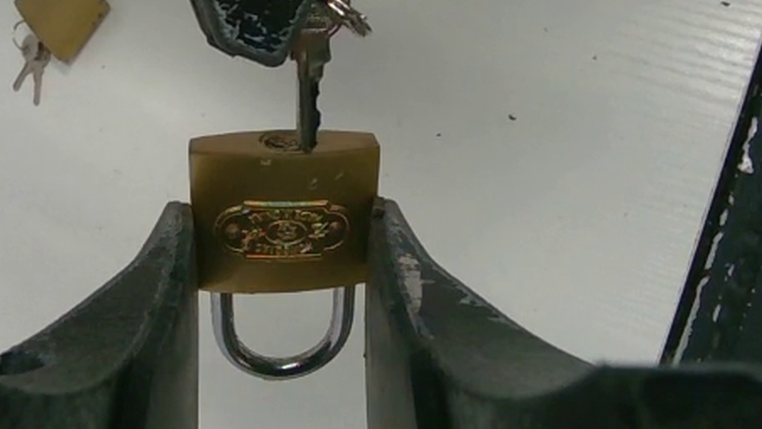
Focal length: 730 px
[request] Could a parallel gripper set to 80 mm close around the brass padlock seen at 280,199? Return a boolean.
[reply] True
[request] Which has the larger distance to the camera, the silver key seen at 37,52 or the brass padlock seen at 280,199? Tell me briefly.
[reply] I'd go with the silver key.
